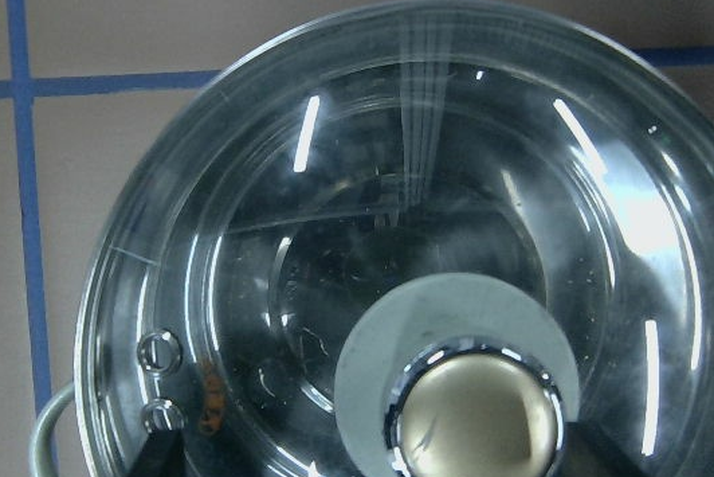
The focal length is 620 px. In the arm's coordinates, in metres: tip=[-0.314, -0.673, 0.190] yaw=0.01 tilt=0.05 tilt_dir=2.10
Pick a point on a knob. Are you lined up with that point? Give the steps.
Knob: at (474, 430)
Where the gripper would land: (369, 438)
Gap right in the image ≈ 0.023 m
Gap up in the image ≈ 0.009 m
Image right, in the arm's axes = (cos(yaw), sin(yaw)) = (cos(0.01), sin(0.01)) = (1.000, 0.010)
Image up, in the arm's axes = (-sin(yaw), cos(yaw)) = (-0.010, 1.000)
Move = gap right × image right + gap up × image up = 0.023 × (1.000, 0.010) + 0.009 × (-0.010, 1.000) = (0.023, 0.009) m
Goal = tip + move = (-0.314, -0.673) + (0.023, 0.009) = (-0.291, -0.664) m
Distance to move = √(0.023² + 0.009²) = 0.025 m
Lined up (within 0.02 m)? 0.025 ≥ 0.02, so no
